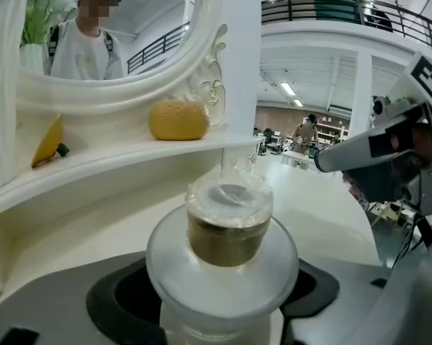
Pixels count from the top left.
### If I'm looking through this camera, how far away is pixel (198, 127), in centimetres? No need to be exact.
21

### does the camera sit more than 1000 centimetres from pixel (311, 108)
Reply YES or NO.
NO

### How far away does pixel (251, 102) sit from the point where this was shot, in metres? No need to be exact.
0.59

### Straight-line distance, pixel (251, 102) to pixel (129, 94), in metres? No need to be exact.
0.55

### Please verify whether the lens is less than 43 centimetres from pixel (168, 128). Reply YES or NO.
YES

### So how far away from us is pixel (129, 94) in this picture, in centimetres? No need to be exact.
18

